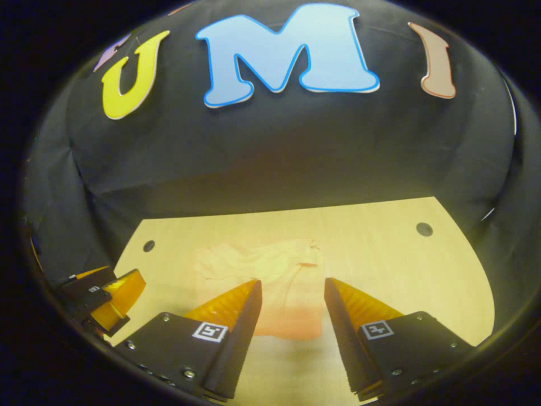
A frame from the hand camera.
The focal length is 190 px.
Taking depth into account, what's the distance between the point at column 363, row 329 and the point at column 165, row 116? 525 mm
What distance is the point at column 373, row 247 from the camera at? 380 mm
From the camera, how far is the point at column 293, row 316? 282 mm
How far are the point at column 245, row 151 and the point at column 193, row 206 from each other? 290 mm
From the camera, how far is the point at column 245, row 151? 416 mm
